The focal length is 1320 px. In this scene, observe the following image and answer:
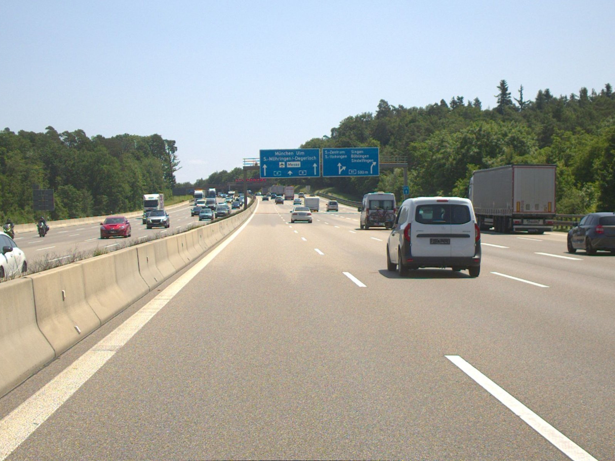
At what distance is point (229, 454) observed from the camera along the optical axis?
8.13m

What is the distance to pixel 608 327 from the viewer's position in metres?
17.5

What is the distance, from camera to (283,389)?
11133 millimetres

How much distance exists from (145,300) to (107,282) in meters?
3.23

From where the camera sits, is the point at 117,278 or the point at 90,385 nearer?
the point at 90,385

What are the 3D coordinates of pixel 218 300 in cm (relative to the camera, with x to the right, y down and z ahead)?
(-145, 113, 2142)

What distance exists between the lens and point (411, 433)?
9.14 metres

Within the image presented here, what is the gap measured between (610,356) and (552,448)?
18.4 feet

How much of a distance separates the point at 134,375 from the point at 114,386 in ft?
2.93

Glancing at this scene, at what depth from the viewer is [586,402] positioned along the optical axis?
1061cm

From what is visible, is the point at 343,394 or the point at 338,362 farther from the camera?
the point at 338,362

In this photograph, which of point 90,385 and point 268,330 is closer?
point 90,385

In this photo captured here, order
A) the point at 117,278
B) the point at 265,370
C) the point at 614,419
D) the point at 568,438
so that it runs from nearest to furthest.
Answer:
the point at 568,438
the point at 614,419
the point at 265,370
the point at 117,278

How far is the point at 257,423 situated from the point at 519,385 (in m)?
3.14

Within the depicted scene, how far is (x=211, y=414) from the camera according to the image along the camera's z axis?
388 inches

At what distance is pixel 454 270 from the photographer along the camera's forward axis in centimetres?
2880

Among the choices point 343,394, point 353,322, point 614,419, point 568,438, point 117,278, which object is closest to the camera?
point 568,438

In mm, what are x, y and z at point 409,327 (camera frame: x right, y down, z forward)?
(1312, 1248, 17046)

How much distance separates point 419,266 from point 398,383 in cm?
1710

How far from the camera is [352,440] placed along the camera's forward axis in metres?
8.79

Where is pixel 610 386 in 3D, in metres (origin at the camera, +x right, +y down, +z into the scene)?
(2.63, 1.35, 11.52)

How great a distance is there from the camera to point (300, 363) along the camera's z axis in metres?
13.1

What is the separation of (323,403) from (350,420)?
0.75 meters
